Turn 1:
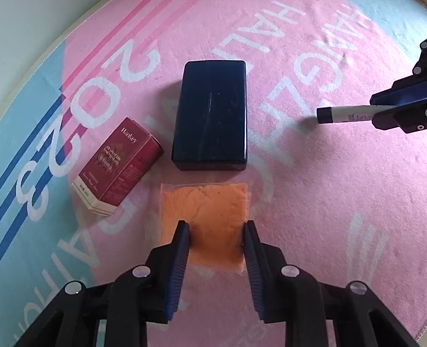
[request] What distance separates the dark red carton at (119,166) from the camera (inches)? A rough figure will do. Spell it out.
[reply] six inches
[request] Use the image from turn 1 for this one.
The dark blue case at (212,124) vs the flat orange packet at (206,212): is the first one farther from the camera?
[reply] yep
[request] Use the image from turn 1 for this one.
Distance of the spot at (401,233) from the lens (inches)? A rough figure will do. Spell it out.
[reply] five inches
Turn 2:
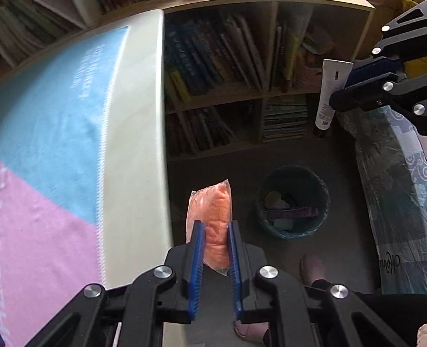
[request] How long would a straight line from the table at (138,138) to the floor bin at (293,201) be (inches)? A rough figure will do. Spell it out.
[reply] thirty inches
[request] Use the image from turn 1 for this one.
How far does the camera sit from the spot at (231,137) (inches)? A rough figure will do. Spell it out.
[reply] six inches
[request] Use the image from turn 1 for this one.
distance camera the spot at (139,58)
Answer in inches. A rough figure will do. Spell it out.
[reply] eight inches
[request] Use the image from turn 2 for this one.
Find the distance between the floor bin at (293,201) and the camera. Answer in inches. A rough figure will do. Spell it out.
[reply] thirty-five inches
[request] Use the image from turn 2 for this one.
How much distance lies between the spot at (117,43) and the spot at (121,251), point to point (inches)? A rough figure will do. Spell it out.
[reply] thirteen inches
